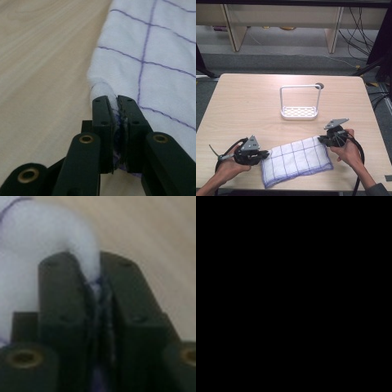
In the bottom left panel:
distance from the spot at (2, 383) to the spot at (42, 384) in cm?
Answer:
0.6 centimetres.
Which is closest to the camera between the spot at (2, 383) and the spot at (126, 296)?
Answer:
The spot at (2, 383).
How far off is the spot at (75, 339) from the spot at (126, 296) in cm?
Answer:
1.4 centimetres.
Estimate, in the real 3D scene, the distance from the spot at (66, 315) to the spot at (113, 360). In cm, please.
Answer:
1.2 centimetres.
